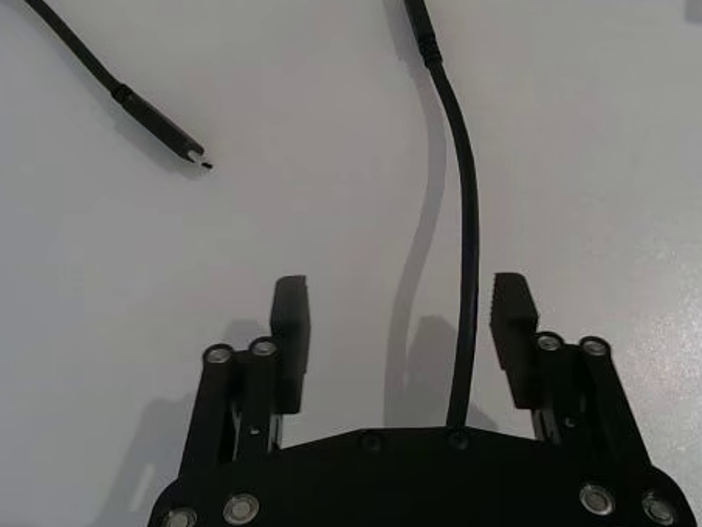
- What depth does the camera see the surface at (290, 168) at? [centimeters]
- It's roughly 20.3 cm from the lens.
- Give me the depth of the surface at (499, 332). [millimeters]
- Estimated at 158 mm.
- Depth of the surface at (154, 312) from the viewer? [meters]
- The depth is 0.186 m.
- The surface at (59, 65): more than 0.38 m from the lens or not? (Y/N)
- N.
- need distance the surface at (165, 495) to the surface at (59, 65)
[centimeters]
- Around 16.9 cm, point to point.
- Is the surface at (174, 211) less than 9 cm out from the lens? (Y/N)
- N.
